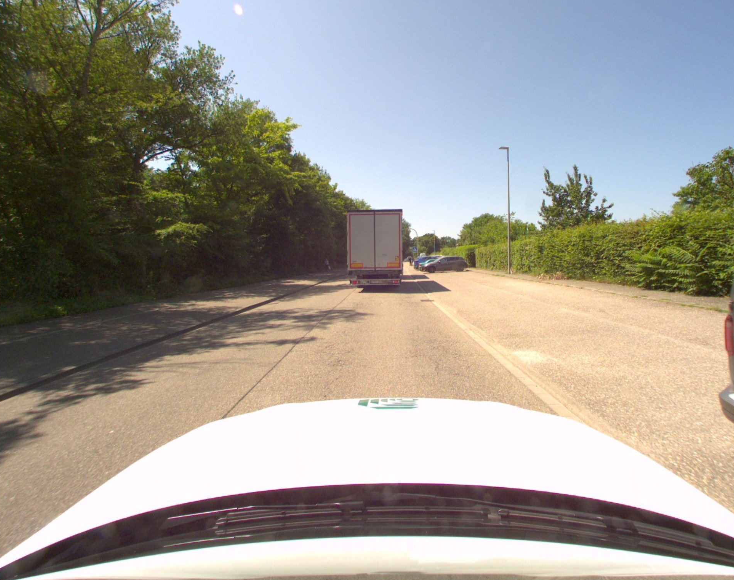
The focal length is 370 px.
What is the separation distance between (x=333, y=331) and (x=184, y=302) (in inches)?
339

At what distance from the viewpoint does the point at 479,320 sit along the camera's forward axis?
8.82m

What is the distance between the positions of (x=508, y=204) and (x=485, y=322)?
17861 mm

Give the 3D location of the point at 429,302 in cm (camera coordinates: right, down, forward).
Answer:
(226, 42, 1344)

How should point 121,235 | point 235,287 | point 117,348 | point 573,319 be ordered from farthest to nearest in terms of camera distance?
1. point 235,287
2. point 121,235
3. point 573,319
4. point 117,348

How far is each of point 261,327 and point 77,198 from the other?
7.11m

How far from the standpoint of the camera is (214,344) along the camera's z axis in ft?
23.8

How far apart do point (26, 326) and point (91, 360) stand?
418 cm

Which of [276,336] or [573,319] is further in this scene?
[573,319]

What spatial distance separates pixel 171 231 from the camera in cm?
1497

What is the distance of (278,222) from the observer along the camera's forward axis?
30.4 m

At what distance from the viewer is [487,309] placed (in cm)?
1070

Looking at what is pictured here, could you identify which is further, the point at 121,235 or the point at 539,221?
the point at 539,221

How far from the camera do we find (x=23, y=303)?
34.8ft

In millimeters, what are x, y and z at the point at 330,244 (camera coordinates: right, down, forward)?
(-4567, -5798, 47707)

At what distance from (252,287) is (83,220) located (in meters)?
10.5

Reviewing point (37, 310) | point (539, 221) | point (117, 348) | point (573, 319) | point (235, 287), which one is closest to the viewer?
point (117, 348)

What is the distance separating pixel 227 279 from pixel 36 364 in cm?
1675

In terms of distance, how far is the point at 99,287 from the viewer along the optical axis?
14695mm

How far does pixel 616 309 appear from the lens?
8990 millimetres

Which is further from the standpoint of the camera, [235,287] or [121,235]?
[235,287]

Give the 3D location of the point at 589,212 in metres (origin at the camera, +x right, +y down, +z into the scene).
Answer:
(13.24, -4.53, 21.24)

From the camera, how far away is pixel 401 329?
26.7ft
